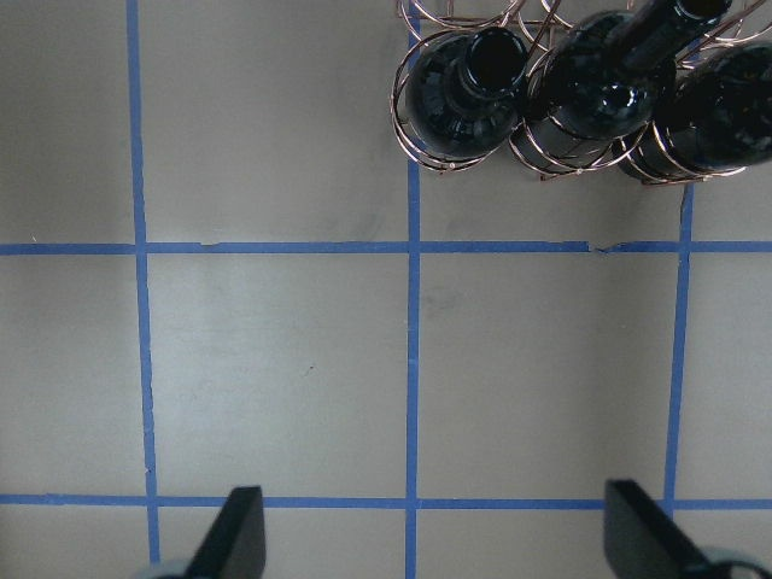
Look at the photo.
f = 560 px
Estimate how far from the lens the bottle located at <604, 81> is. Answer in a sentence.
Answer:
The bottle located at <604, 81> lies at roughly 304 millimeters from the camera.
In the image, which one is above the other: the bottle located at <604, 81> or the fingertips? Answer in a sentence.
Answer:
The bottle located at <604, 81> appears above the fingertips in the image.
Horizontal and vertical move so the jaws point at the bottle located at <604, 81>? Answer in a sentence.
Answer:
The end effector points straight at the bottle located at <604, 81> after shifting 106 millimeters to the right and 158 millimeters up.
